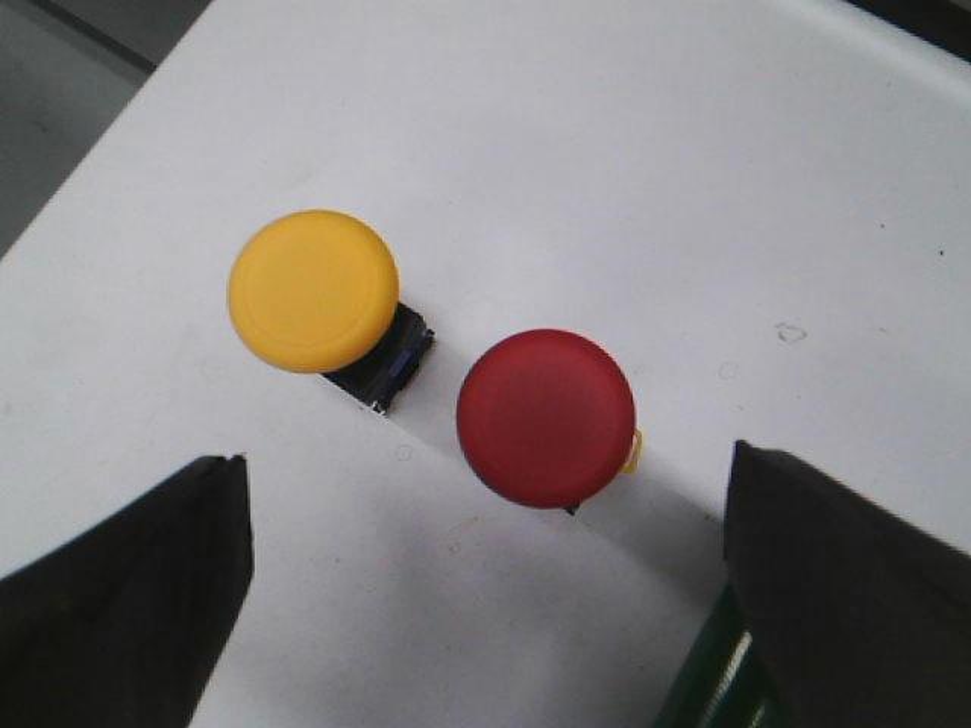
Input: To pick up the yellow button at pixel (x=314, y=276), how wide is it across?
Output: About 3.8 centimeters, judging by the image.
